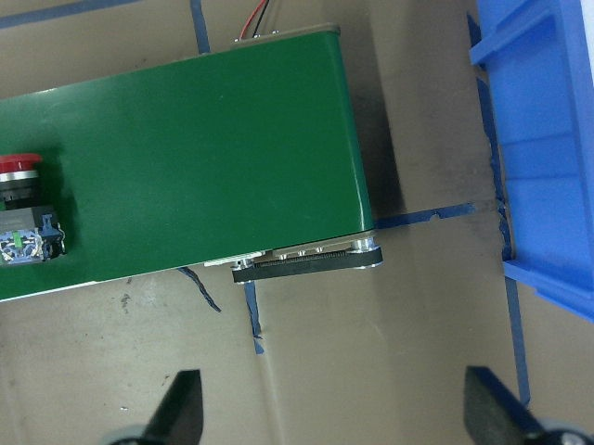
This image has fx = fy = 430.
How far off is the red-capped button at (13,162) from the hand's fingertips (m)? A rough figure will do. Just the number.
0.28
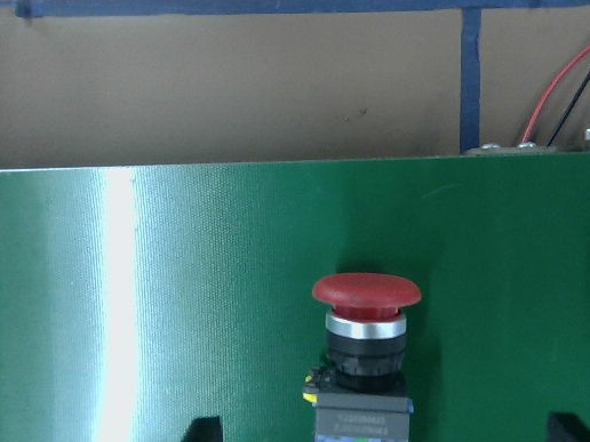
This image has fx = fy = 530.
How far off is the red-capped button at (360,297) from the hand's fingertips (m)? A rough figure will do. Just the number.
0.05
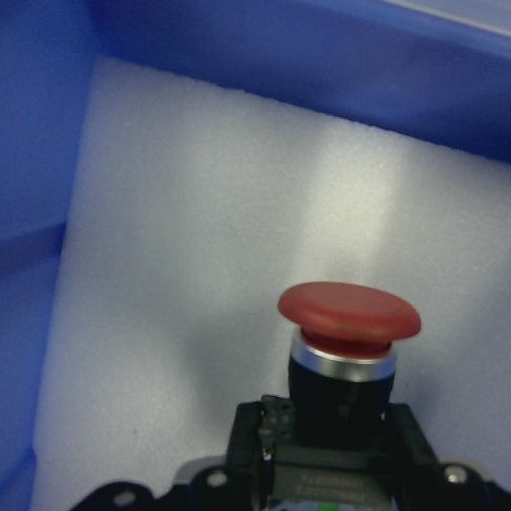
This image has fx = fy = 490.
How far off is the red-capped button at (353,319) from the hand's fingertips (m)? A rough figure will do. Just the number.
0.05
